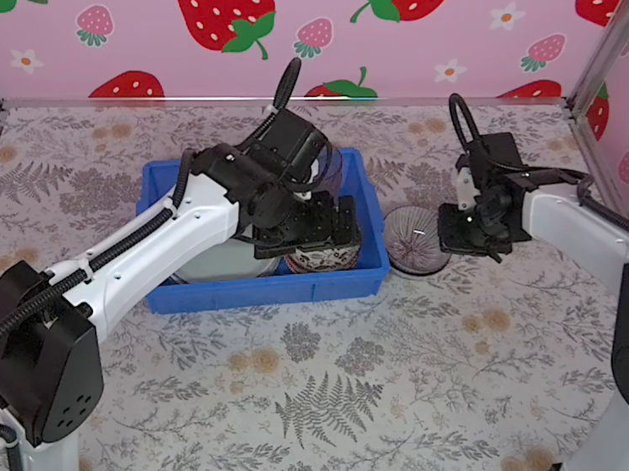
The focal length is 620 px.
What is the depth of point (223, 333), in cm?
93.7
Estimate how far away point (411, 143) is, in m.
1.179
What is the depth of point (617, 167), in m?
1.164
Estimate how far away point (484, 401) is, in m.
0.871
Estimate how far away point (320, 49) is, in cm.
118.7
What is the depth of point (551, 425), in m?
0.850
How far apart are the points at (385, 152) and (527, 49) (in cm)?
34.2
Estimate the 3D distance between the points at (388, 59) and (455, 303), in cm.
48.2
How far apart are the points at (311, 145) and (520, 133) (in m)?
0.687
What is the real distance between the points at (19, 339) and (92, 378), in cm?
6.8
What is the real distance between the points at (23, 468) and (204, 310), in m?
0.417
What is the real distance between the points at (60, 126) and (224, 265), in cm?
48.0
